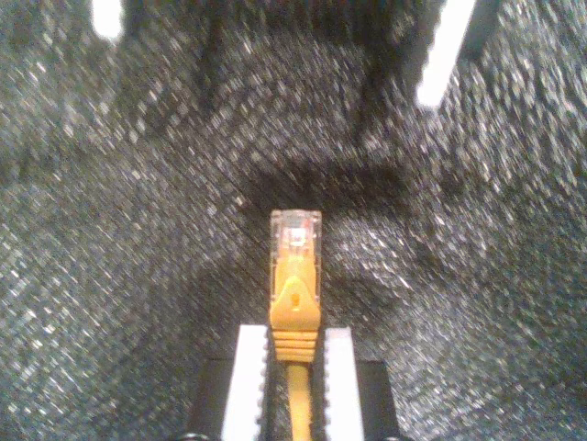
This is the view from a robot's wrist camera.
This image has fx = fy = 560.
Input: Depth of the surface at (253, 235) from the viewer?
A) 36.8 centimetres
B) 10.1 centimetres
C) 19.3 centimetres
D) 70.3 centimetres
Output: A
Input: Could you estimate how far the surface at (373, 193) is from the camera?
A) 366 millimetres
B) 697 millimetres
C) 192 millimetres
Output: A
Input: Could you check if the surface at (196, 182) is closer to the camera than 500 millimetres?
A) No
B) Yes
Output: B
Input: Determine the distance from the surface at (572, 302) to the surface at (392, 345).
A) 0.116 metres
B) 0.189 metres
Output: A
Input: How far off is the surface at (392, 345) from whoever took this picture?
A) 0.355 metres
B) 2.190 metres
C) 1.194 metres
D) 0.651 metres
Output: A
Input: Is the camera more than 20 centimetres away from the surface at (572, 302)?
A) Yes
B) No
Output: A
